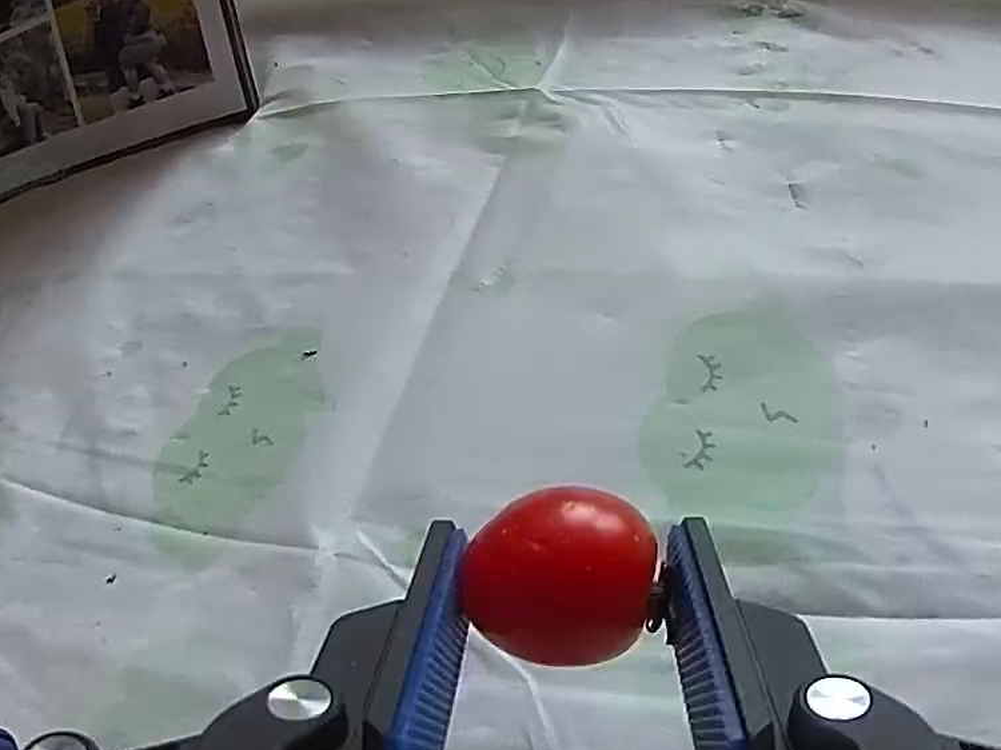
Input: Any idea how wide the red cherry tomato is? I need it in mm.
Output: 26
